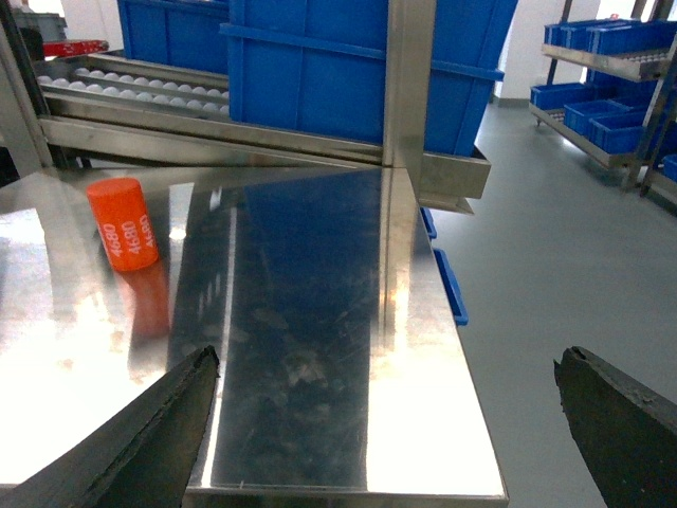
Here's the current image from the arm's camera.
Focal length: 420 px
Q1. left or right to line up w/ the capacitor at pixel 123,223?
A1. left

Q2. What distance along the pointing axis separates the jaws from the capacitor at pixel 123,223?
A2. 287 mm

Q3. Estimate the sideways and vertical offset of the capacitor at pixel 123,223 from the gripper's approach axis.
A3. 228 mm to the left / 99 mm down

